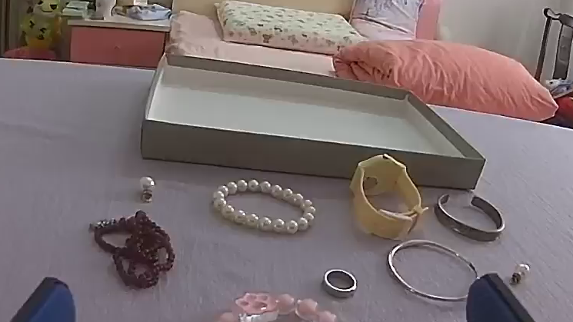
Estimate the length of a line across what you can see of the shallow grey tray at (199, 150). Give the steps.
True size ≈ 34.5 cm
Edge pixels: (146, 105), (460, 136)
Size in pixels = sqrt((460 - 146)^2 + (136 - 105)^2) = 316 px
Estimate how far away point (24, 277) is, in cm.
23.7
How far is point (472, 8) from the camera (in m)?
2.724
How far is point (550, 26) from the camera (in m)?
2.542
